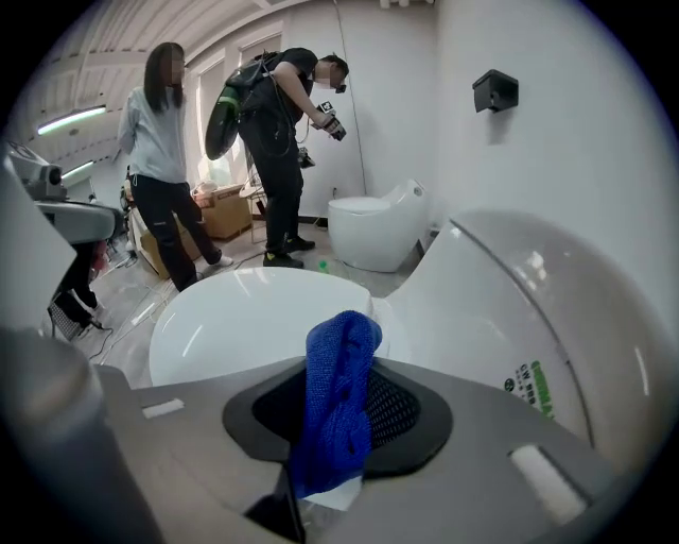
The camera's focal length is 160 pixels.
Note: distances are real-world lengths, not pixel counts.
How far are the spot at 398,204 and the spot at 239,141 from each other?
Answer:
236.5 cm
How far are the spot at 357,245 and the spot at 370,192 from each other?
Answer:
87.2 cm
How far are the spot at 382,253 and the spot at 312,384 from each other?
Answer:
100.7 cm
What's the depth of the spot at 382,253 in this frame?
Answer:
101.8 cm
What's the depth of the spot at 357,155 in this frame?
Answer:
139.6 cm
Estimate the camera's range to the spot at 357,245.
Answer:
104.9 cm
